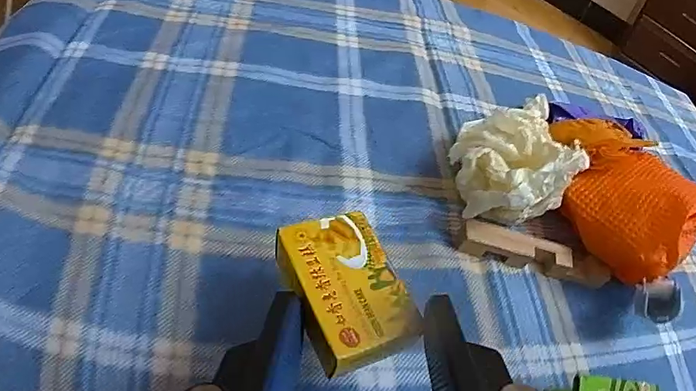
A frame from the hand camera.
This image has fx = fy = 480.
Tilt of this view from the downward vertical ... 42 degrees
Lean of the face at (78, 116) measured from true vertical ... 90 degrees
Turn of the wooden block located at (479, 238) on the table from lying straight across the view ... 9 degrees
